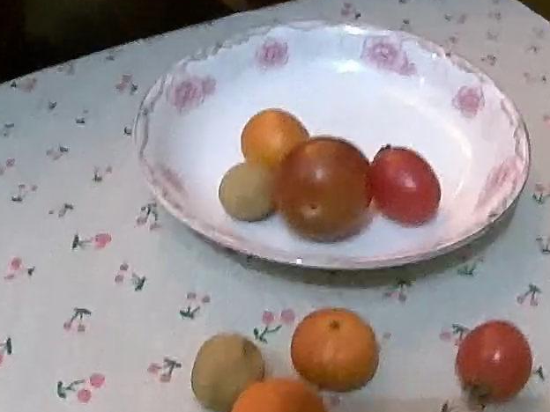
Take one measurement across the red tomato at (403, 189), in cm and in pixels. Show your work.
Real size ≈ 3.3 cm
Edge pixels: (399, 222), (409, 149)
Size in pixels = √((409 - 399)² + (222 - 149)²) = 74 px
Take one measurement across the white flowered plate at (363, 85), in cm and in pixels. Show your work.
Real size ≈ 18.0 cm
Edge pixels: (138, 145), (528, 145)
Size in pixels = 528 - 138 = 390 px
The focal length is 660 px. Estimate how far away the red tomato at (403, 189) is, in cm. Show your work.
Distance from the camera = focal length × real size / size in pixels = 660 × 3.3 / 74 = 29.4 cm
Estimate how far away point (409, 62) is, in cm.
34.8
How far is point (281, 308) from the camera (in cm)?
26.9
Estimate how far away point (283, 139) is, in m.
0.291
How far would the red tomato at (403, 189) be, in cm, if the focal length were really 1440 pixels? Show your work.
Distance from the camera = focal length × real size / size in pixels = 1440 × 3.3 / 74 = 64.2 cm
